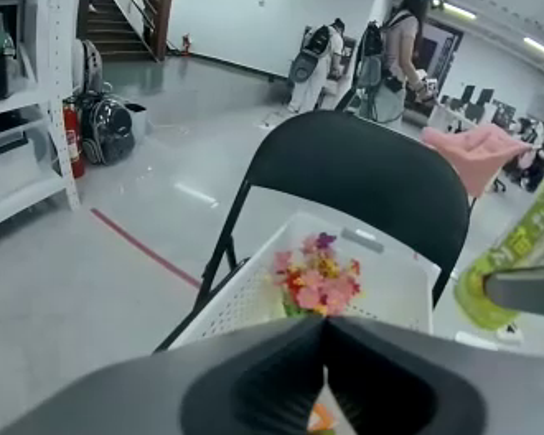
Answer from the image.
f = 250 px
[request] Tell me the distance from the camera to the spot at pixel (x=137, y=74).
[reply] 3.03 meters
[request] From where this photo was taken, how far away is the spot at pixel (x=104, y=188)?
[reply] 1.35 meters
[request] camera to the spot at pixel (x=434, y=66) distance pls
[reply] 4.27 meters
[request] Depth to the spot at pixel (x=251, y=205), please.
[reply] 1.56 meters
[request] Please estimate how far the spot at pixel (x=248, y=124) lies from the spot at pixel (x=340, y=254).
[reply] 2.43 meters
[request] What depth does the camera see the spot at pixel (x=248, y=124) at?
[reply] 2.58 meters
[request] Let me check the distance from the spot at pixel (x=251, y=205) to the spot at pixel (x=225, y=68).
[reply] 3.81 meters
